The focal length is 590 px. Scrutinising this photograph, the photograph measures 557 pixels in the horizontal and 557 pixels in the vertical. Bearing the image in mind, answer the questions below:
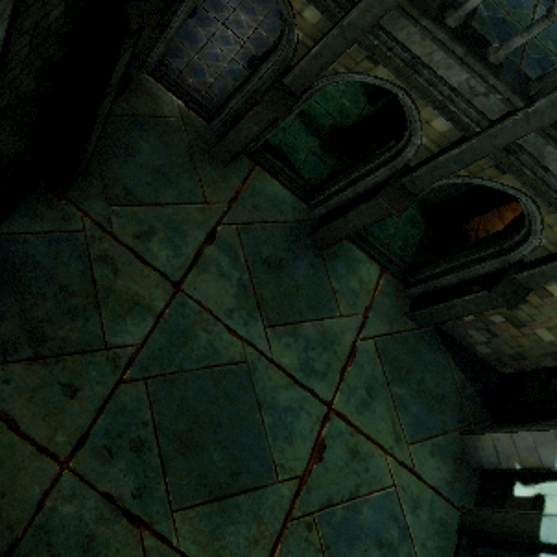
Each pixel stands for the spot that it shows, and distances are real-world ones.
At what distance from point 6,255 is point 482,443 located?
11.4 meters

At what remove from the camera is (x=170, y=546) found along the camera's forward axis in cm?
1120

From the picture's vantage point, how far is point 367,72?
11108 mm

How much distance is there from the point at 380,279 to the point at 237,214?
4.22 metres

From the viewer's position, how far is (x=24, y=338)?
10553mm

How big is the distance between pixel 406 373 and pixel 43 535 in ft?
29.2

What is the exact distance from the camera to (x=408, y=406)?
1510 centimetres

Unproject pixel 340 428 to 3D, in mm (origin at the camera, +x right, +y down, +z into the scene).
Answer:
(1175, 3108, 13868)

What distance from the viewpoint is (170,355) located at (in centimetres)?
1208

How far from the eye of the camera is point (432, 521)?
14545 mm

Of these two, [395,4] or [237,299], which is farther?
[237,299]

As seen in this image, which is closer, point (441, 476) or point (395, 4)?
point (395, 4)

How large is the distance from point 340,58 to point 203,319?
5.99 meters

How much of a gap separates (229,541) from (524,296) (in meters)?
7.81

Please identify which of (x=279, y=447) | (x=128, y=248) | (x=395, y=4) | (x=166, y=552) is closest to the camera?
(x=395, y=4)

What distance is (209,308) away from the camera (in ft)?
42.1

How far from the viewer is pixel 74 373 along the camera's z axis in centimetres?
1092

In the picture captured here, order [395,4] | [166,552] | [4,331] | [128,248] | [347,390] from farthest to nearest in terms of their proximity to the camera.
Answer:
[347,390], [128,248], [166,552], [4,331], [395,4]

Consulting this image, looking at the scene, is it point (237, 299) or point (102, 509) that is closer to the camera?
point (102, 509)

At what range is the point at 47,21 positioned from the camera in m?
6.61

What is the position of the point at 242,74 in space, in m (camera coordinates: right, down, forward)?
(-1.00, -5.56, 15.47)

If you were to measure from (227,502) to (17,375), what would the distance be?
4.65m

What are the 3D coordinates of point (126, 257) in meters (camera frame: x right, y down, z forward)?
(-3.21, -0.46, 12.06)
